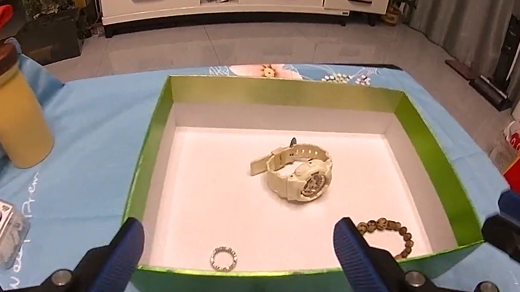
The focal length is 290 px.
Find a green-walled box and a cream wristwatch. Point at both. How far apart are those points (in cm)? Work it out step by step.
Green-walled box: at (434, 149), depth: about 23.9 cm
Cream wristwatch: at (298, 174), depth: about 24.7 cm
Difference in the image plane: about 14.7 cm
Depth difference = 24.7 - 23.9 = 0.8 cm
Straight-line distance = sqrt(difference in the image plane^2 + depth difference^2) = sqrt(14.7^2 + 0.8^2) = 14.7 cm
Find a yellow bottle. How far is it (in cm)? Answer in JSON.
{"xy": [15, 123], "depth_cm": 24.4}
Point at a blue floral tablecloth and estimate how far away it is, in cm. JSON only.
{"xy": [89, 174], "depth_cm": 27.8}
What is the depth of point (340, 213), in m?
0.26
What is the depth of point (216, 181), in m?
0.28
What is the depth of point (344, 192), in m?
0.28
